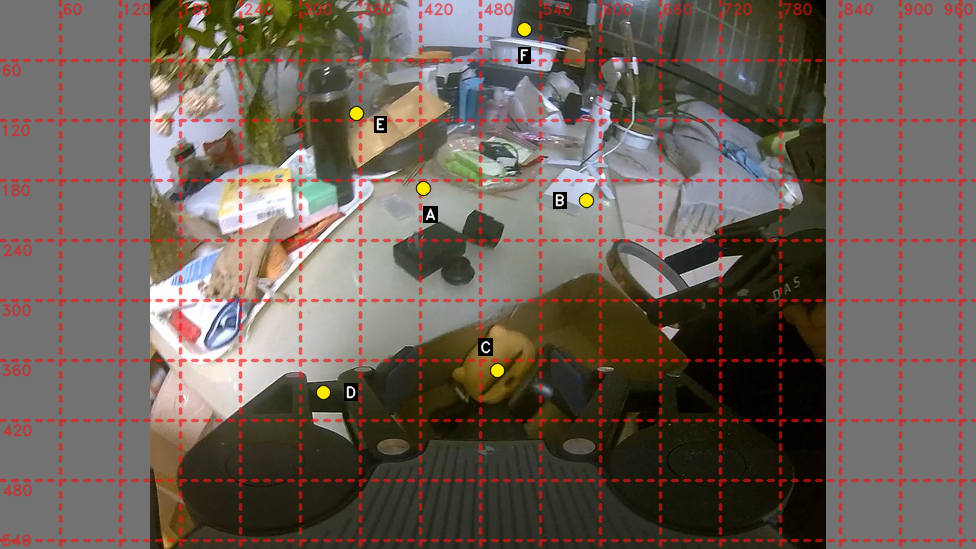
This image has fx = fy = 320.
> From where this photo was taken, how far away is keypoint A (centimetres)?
56.0
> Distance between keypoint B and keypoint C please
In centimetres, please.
45.6
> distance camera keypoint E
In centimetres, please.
67.0
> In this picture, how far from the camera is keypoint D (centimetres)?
8.4
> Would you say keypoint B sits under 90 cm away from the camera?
yes
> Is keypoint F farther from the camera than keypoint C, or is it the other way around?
keypoint F
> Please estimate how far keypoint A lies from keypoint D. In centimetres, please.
52.4
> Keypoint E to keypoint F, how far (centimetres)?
104.0
